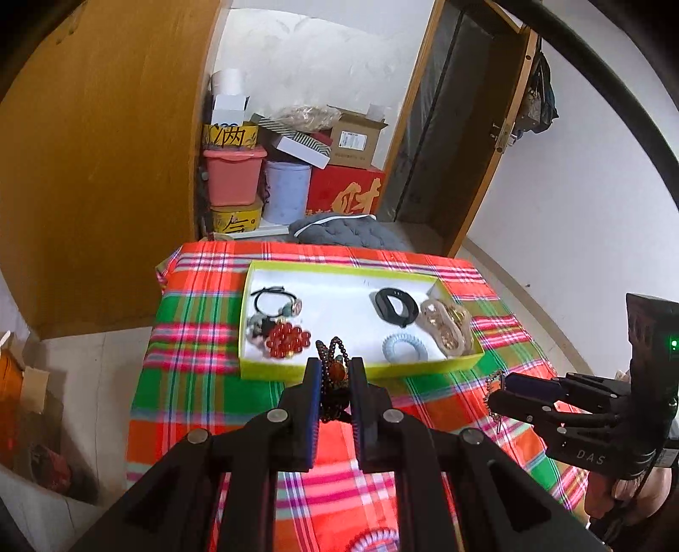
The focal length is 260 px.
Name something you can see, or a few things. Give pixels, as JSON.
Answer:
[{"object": "dark beaded bracelet", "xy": [332, 361]}]

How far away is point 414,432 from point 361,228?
981mm

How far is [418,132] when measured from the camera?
1.486 metres

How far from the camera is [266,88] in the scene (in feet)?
2.605

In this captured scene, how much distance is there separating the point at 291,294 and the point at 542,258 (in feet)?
6.067

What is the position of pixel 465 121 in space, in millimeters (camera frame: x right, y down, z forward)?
(993, -1350, 1502)

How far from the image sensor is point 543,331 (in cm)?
138.9

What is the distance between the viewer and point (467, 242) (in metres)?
1.974

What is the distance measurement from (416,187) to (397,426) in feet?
6.690

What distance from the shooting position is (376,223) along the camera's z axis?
1.064 meters

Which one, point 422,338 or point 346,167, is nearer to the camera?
point 422,338

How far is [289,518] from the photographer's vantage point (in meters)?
0.142

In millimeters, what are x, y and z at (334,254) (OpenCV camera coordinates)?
(-4, -68, 422)

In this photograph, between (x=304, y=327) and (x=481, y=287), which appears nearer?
(x=304, y=327)

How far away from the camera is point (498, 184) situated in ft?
5.239

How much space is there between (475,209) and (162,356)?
133.0cm

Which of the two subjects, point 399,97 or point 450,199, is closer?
point 399,97

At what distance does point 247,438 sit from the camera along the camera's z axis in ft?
0.218
